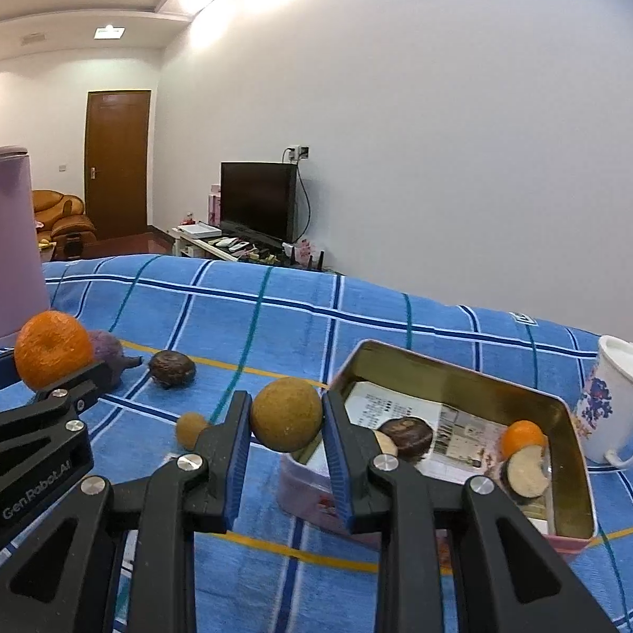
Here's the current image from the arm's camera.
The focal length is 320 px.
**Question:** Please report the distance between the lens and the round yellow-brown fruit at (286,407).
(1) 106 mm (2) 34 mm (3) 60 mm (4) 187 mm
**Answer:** (1)

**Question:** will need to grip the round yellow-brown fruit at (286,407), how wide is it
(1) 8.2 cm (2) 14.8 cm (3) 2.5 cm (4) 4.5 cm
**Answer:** (3)

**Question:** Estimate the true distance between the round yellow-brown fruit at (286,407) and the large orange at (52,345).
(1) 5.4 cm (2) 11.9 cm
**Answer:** (2)

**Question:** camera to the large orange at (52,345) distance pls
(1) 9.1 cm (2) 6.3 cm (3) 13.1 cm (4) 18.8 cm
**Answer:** (3)

